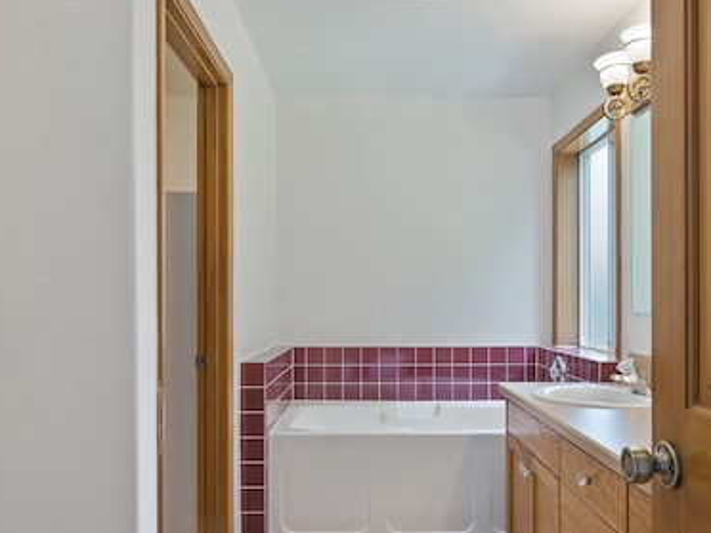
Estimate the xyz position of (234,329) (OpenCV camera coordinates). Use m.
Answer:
(-0.53, 0.28, 2.63)

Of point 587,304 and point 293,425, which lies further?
point 587,304

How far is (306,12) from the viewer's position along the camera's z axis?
2.68 m

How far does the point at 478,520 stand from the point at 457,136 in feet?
7.43

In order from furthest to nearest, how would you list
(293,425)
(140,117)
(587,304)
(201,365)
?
(587,304)
(293,425)
(201,365)
(140,117)

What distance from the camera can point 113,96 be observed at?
151 cm

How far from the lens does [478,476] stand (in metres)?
2.80

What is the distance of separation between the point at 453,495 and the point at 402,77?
7.42 ft

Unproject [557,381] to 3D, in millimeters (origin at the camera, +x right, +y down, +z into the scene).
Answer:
(1047, 596, 3042)

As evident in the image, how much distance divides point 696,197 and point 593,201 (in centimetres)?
284

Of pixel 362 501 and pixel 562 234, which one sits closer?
pixel 362 501

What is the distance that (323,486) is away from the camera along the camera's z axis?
281cm

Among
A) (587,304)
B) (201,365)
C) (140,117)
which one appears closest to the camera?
(140,117)

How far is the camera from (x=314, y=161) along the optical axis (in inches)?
149

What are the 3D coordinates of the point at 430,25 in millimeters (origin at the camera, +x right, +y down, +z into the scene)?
(347, -1092, 2773)

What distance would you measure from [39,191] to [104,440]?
636 millimetres

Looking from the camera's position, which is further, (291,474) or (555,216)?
(555,216)

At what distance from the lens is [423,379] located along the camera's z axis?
11.8ft

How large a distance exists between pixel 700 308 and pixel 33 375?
145cm

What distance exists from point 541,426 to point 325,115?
243cm

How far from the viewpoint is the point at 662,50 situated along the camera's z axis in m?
0.93

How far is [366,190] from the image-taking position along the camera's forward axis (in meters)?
3.79

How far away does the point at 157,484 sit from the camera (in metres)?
1.64
